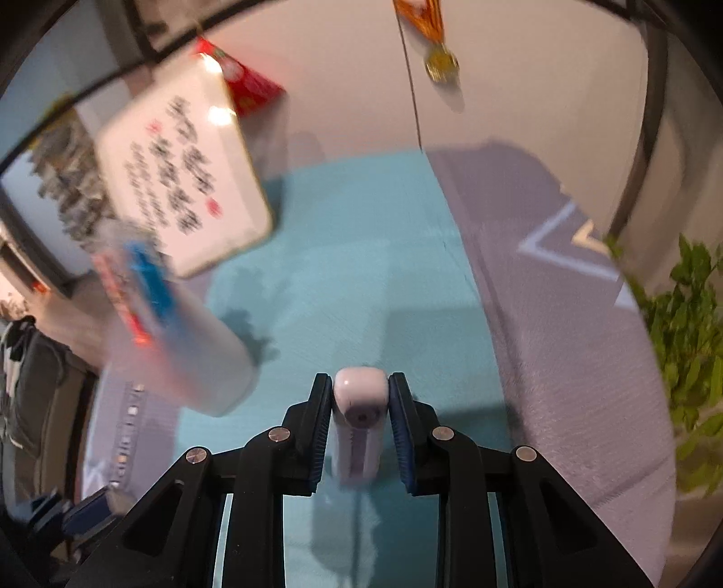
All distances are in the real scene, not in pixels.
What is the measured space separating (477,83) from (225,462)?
22.69 inches

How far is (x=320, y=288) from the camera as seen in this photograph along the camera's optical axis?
227 mm

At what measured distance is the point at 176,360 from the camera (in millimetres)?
135

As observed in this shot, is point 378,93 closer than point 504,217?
No

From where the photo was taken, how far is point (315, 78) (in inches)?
14.67

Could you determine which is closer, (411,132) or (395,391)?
(395,391)

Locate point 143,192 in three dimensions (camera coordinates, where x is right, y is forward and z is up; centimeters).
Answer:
(-25.2, 23.1, 13.6)

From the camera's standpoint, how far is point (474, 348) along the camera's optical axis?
170mm

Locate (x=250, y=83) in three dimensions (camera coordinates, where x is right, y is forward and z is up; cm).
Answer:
(-18.8, 33.8, 39.1)

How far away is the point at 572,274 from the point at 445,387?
0.144 metres

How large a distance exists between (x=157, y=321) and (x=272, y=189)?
289 millimetres

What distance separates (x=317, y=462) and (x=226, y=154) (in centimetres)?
29.0

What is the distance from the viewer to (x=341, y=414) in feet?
0.358

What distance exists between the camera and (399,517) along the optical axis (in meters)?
0.122

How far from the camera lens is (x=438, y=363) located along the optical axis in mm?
170

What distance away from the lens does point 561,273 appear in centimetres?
18.1

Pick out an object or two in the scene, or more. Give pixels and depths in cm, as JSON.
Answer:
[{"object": "lilac correction tape", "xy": [359, 407], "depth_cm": 10.6}]

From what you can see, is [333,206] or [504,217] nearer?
[504,217]
